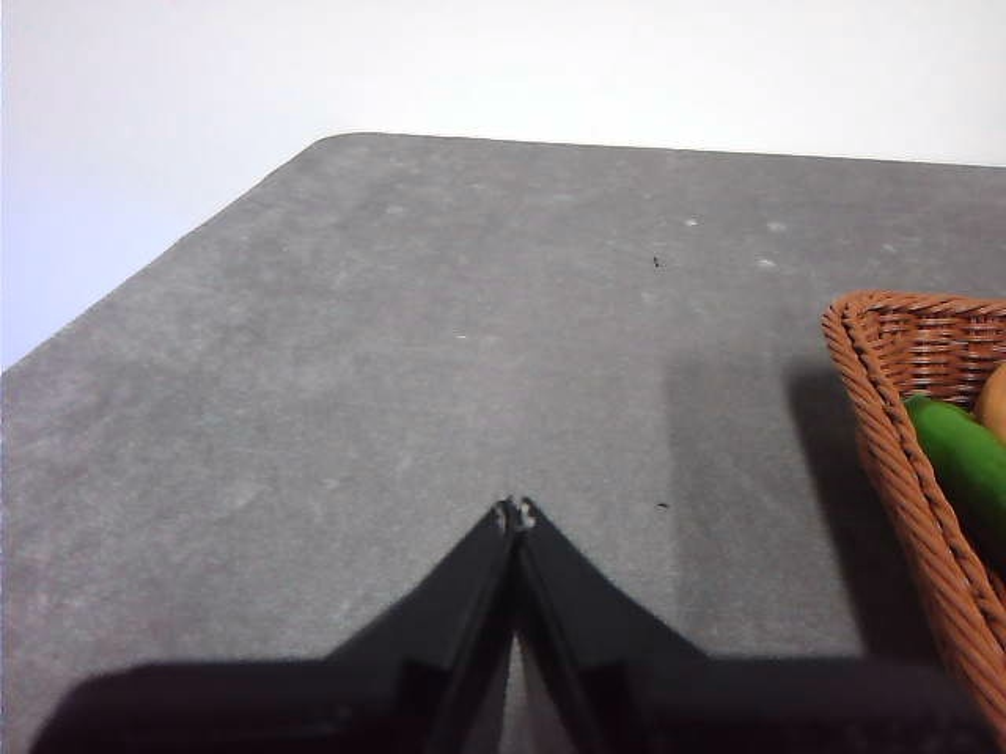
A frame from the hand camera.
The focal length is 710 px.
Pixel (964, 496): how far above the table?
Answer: Roughly 31 millimeters.
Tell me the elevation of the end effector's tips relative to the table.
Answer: Roughly 117 millimeters.
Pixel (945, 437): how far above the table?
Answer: Roughly 41 millimeters.
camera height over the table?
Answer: Roughly 214 millimeters.
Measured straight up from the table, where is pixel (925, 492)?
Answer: Roughly 64 millimeters.
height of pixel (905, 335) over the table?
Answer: Roughly 48 millimeters.
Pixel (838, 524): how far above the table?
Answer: Roughly 0 millimeters.
